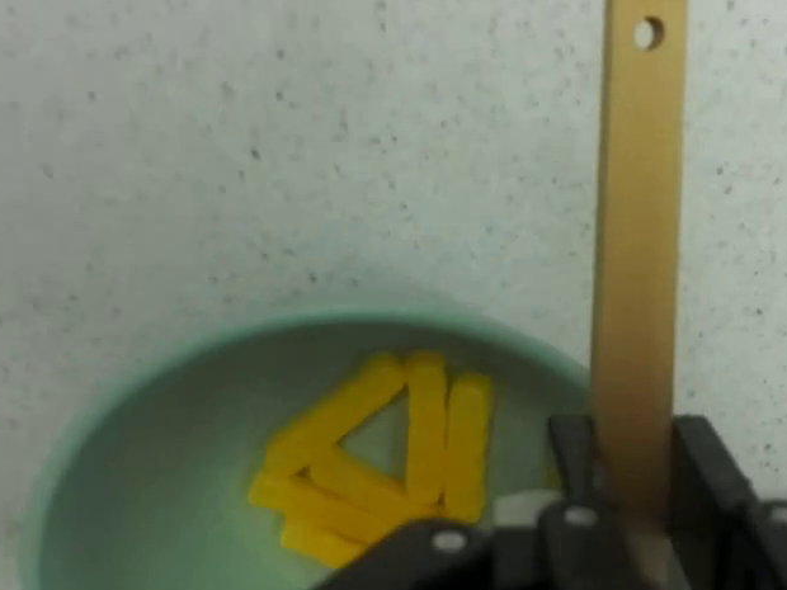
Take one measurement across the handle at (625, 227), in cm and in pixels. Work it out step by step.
Real span ≈ 1.4 cm
Endpoints: (596, 226), (679, 229)
Span in pixels = √((679 − 596)² + (229 − 226)²) = 83 px
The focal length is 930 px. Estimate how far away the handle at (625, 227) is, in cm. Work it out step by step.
Distance = focal length × real span / span in pixels = 930 × 1.4 / 83 = 15.7 cm
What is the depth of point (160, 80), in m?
0.26
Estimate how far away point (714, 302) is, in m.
0.30
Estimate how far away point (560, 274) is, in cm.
29.0
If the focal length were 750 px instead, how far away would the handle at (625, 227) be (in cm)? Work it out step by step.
Distance = focal length × real span / span in pixels = 750 × 1.4 / 83 = 12.7 cm
